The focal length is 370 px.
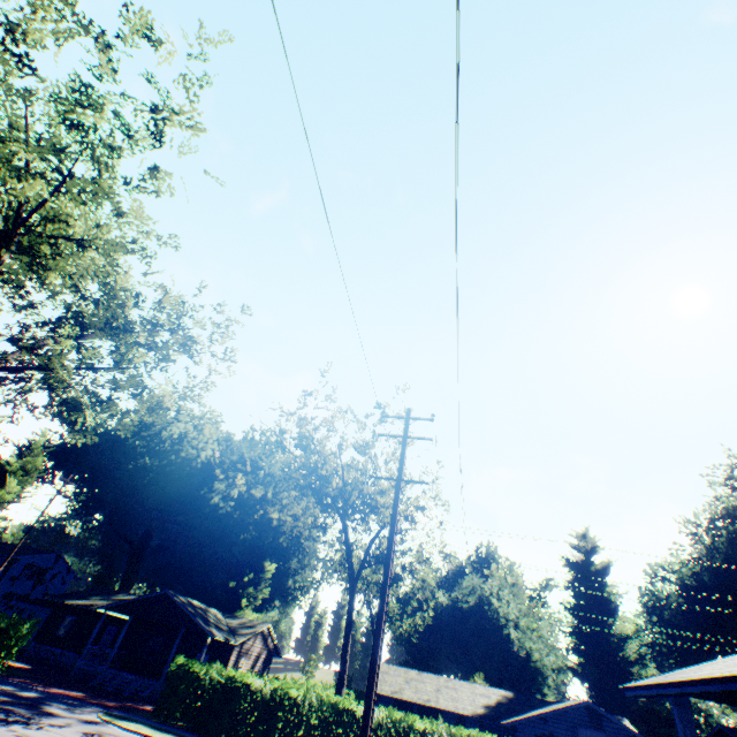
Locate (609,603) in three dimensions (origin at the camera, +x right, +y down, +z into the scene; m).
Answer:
(27.48, 26.82, 41.97)

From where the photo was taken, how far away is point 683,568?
41438 mm

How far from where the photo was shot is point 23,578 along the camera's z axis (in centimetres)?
5238

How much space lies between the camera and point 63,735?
48.0 feet

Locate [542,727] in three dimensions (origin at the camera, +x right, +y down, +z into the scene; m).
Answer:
(11.88, 24.43, 25.09)

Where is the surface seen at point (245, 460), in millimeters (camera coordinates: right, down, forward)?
(-21290, 15892, 63969)

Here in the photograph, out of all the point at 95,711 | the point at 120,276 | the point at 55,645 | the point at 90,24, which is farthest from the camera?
the point at 55,645

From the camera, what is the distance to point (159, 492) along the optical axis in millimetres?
54188

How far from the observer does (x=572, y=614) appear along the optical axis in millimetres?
43594

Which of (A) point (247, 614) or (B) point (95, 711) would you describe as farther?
(A) point (247, 614)

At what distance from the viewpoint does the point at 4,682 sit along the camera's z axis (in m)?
20.9

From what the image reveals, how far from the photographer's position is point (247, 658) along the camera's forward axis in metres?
34.6

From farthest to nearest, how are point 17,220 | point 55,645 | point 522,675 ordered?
point 522,675 > point 55,645 > point 17,220

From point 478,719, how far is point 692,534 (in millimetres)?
34746

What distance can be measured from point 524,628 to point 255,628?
4522 cm

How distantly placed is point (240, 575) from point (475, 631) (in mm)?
36222

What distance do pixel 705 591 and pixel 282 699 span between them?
1659 inches

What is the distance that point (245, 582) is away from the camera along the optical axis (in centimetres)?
5378

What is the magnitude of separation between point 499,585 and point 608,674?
77.5 ft

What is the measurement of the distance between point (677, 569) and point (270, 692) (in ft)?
148

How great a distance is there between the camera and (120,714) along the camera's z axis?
19875 millimetres

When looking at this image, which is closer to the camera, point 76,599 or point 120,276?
point 120,276

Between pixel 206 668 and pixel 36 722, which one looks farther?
pixel 206 668
